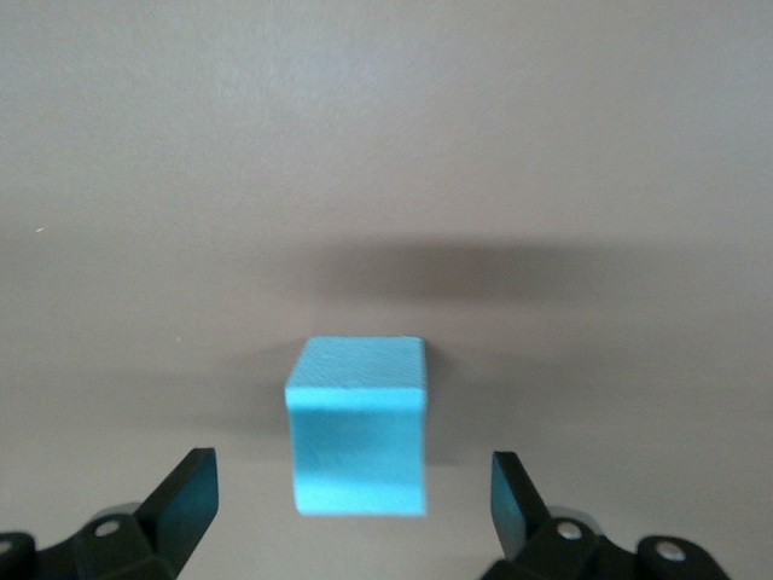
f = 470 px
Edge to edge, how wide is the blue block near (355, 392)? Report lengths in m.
0.056 meters
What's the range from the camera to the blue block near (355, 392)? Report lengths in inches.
7.7 inches
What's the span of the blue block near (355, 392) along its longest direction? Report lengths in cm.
8.3 centimeters
